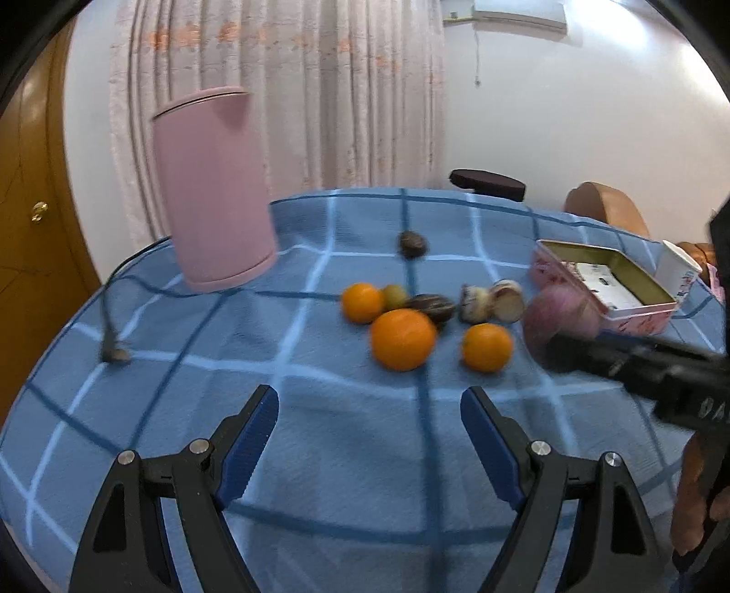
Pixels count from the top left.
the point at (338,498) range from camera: 127 mm
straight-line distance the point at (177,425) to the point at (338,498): 124 mm
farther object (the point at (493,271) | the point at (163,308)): The point at (493,271)
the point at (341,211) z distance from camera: 377 mm
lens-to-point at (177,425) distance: 154 mm
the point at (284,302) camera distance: 267 mm
